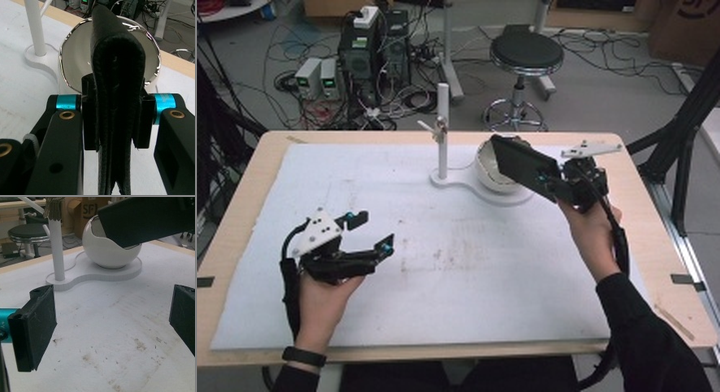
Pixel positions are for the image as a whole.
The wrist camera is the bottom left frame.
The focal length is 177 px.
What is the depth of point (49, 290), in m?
0.098
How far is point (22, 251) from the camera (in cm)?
205.4
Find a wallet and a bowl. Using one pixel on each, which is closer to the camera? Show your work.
Wallet: pixel (153, 217), depth ≈ 30.7 cm
Bowl: pixel (110, 252), depth ≈ 35.8 cm
Depths: 30.7 < 35.8
Closer: wallet
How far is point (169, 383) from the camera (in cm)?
19.8
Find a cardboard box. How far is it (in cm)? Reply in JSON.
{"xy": [88, 211], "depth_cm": 248.3}
